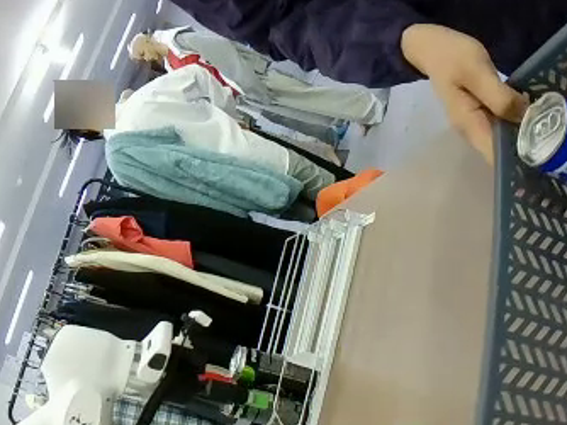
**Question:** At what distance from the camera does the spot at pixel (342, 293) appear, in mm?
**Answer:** About 1003 mm from the camera.

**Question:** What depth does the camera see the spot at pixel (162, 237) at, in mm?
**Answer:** Depth: 2083 mm.

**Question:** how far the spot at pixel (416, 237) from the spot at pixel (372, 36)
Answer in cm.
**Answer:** Approximately 33.4 cm.

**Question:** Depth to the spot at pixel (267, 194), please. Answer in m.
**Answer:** The camera is 2.251 m from the spot at pixel (267, 194).

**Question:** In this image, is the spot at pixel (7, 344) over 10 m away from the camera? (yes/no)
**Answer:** No

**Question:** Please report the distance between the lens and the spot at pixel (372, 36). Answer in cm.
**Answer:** About 59.2 cm.

